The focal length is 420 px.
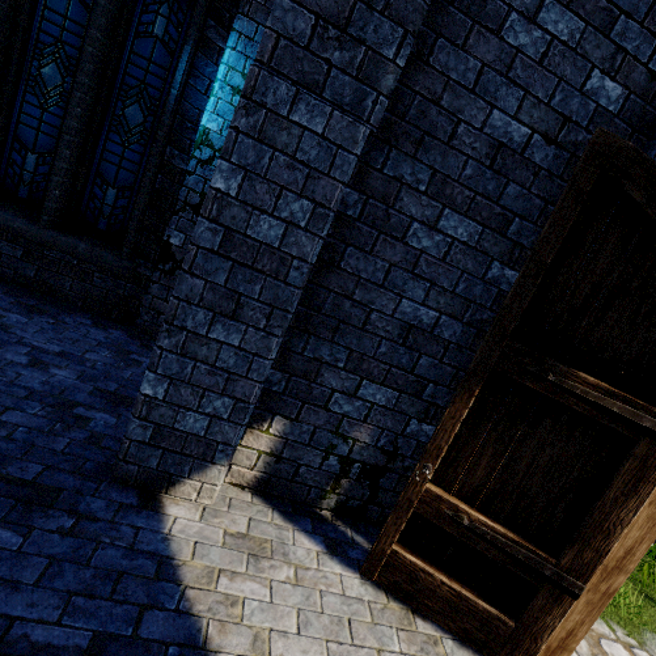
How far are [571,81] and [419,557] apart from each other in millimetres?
3702

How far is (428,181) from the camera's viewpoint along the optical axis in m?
3.14

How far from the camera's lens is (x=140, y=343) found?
5687 mm

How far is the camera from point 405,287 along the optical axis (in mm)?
3332

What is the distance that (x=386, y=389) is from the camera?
355 cm

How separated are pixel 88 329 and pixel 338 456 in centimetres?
376

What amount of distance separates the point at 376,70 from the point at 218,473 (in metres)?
3.01

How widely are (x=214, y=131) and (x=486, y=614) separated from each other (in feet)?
18.8

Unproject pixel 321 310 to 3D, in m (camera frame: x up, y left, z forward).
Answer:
(0.13, 0.04, 3.31)

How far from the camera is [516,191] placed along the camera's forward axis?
3231 mm

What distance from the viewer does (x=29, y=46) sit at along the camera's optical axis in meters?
5.52

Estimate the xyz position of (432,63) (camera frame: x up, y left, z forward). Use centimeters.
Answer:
(181, -73, 295)

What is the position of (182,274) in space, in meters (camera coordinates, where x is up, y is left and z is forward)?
(0.35, 0.95, 2.84)

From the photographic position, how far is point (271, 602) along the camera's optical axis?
8.78 feet

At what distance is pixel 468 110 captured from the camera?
3047mm

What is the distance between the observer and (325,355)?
3.41m

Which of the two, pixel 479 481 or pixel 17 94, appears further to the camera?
pixel 17 94

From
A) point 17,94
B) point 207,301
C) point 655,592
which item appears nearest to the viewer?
point 207,301

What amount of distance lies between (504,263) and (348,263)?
128 cm

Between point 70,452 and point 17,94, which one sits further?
point 17,94

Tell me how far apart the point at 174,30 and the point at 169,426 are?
519 cm

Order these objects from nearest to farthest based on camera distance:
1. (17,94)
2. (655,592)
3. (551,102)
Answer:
(551,102) < (655,592) < (17,94)

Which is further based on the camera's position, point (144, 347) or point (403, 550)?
point (144, 347)
